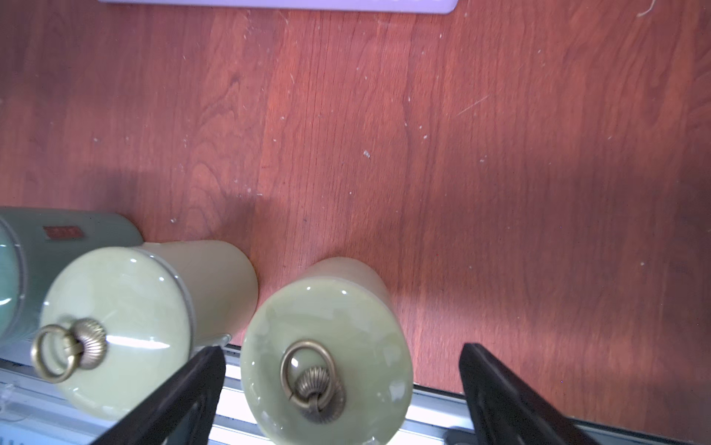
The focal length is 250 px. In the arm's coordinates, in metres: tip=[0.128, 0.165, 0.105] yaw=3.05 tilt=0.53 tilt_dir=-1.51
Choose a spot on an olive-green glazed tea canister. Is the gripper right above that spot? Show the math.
Olive-green glazed tea canister: pixel (326, 320)
Spot straight below the gripper: (347, 356)
Offset right in the image ≈ -0.009 m
Offset up in the image ≈ 0.012 m
Image right, in the arm's axes = (cos(yaw), sin(yaw)) = (cos(3.05), sin(3.05)) = (-0.996, 0.091)
Image up, in the arm's axes = (-sin(yaw), cos(yaw)) = (-0.091, -0.996)
Move = offset right * image right + offset up * image up = -0.009 * (-0.996, 0.091) + 0.012 * (-0.091, -0.996) = (0.008, -0.013) m
New position = tip + move = (0.128, 0.165) + (0.008, -0.013) = (0.136, 0.152) m
Length of the move = sqrt(0.008^2 + (-0.013)^2) = 0.015 m
Lined up (within 0.02 m)? 0.015 < 0.02, so yes
